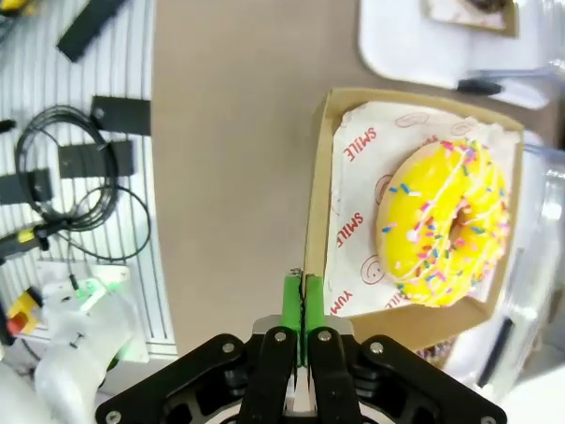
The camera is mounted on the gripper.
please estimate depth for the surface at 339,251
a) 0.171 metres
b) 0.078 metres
a
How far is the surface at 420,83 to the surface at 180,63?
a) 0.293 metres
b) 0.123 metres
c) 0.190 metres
a
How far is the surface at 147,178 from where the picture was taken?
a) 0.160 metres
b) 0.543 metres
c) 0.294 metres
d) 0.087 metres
b
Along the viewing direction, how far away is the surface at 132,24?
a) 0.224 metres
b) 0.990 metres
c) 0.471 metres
c
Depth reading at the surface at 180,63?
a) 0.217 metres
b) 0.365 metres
b
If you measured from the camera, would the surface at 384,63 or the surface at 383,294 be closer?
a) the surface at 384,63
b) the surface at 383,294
b
